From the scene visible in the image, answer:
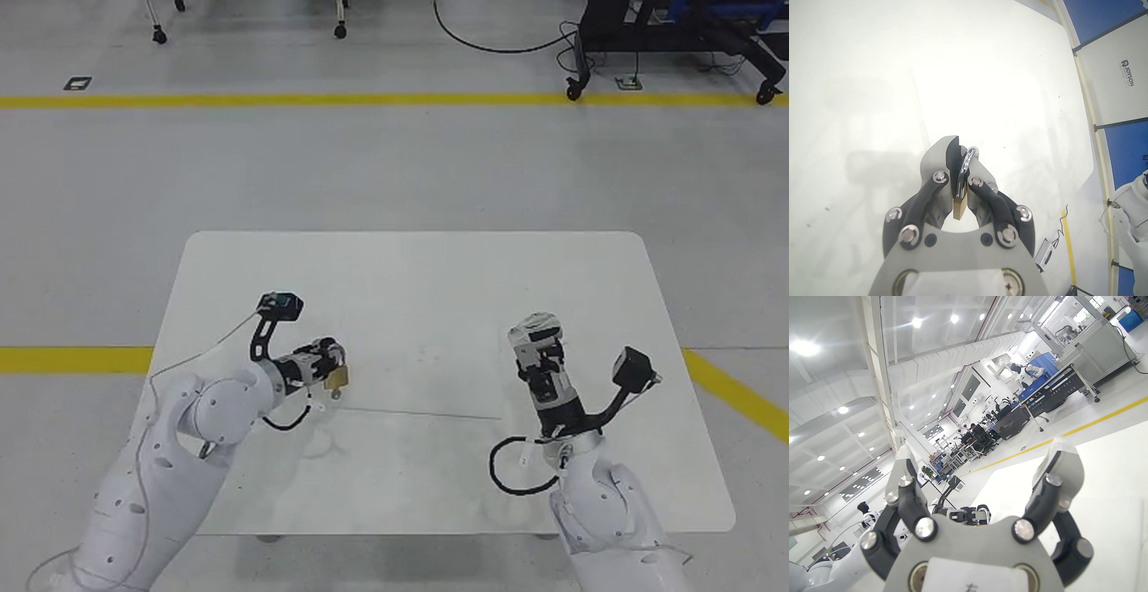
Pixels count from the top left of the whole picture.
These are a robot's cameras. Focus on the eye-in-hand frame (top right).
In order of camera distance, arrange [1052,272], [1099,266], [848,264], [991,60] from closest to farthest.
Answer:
1. [848,264]
2. [991,60]
3. [1052,272]
4. [1099,266]

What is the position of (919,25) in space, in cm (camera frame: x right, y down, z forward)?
(-6.6, -18.5, 19.1)

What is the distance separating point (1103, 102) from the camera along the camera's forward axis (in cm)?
199.6

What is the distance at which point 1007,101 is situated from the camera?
270 millimetres

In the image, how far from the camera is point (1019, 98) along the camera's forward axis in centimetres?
29.2

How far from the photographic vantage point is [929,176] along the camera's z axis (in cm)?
9.3

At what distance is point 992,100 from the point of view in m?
0.250

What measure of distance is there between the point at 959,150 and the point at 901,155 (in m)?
0.093

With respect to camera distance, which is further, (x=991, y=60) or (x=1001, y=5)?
(x=1001, y=5)

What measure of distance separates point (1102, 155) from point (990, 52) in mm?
3088

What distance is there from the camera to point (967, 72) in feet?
0.743

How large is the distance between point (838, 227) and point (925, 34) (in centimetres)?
27.6

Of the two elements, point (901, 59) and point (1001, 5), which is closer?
point (901, 59)

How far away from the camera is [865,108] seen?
153 mm

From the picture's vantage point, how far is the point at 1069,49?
1.562 feet

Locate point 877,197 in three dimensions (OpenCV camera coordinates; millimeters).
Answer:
(-101, 58, 154)

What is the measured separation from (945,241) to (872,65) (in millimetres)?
204
